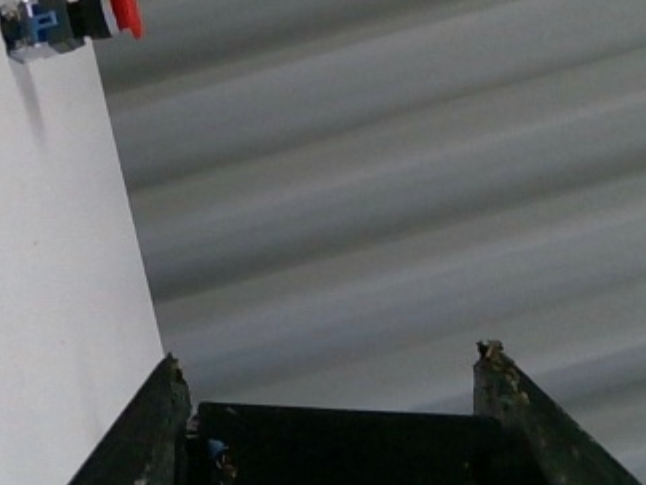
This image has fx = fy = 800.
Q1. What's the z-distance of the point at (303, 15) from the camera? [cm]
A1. About 93.9 centimetres from the camera.

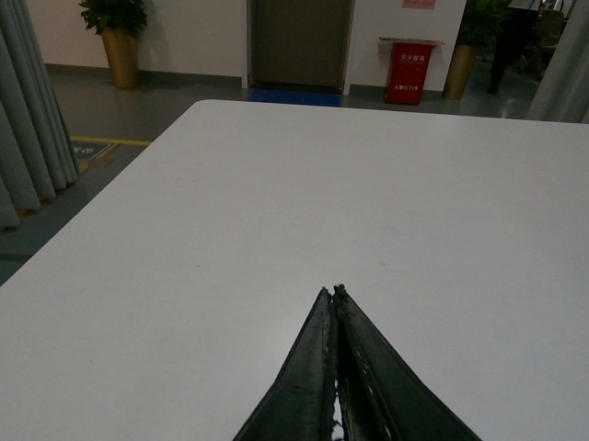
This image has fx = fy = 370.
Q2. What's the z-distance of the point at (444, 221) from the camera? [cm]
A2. About 35.4 centimetres from the camera.

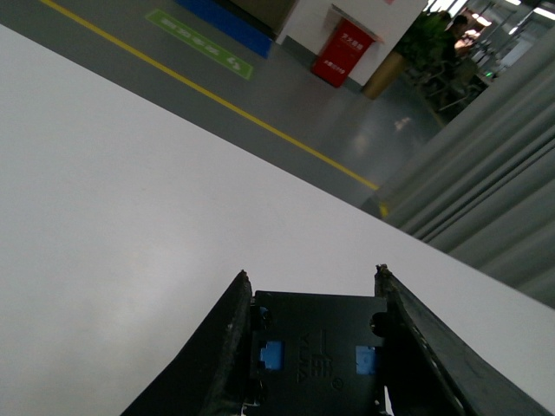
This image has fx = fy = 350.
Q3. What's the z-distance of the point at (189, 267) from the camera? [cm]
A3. About 28.8 centimetres from the camera.

